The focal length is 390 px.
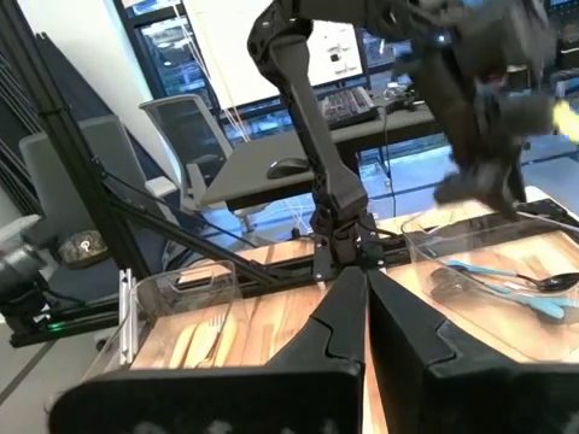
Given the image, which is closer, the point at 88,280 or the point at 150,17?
the point at 88,280

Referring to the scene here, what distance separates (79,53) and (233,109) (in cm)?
117.8

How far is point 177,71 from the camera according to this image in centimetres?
350.2

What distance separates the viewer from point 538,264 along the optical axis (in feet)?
1.804

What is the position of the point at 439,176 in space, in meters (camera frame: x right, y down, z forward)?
(1.200, -0.323, 2.994)

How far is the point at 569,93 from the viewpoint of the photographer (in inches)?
111.76

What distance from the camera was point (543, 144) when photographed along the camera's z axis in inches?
121.41

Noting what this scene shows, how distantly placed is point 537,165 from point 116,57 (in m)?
3.406

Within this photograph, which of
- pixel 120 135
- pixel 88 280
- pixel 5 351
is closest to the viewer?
pixel 88 280

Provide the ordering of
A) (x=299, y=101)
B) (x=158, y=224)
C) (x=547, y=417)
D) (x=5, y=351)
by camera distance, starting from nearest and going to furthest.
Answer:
1. (x=547, y=417)
2. (x=299, y=101)
3. (x=158, y=224)
4. (x=5, y=351)

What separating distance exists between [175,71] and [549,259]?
351.6 cm

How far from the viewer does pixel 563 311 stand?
17.05 inches

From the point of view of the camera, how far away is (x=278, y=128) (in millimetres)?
3363

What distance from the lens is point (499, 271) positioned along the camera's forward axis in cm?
56.0

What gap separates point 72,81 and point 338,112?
2.548 meters

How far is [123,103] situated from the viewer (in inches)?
129.87

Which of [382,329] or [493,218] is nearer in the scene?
[382,329]

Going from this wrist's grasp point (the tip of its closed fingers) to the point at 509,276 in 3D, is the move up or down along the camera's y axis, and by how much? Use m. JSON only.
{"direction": "down", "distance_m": 0.071}

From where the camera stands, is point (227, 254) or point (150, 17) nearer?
point (227, 254)

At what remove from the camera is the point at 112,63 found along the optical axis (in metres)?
3.247

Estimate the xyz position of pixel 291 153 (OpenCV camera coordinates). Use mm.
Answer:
(10, -210, 1301)

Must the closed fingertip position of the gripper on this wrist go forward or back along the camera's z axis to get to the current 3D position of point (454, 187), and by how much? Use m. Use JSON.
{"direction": "forward", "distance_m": 0.270}

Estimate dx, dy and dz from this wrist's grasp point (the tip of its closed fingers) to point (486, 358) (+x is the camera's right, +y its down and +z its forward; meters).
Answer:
(0.007, 0.004, -0.050)

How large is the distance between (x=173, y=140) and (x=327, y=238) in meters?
1.859

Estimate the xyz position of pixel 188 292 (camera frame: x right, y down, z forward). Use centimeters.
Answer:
(-17.2, 13.1, 70.2)

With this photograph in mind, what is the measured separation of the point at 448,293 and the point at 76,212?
184.5 cm

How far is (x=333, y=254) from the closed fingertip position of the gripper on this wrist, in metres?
0.575
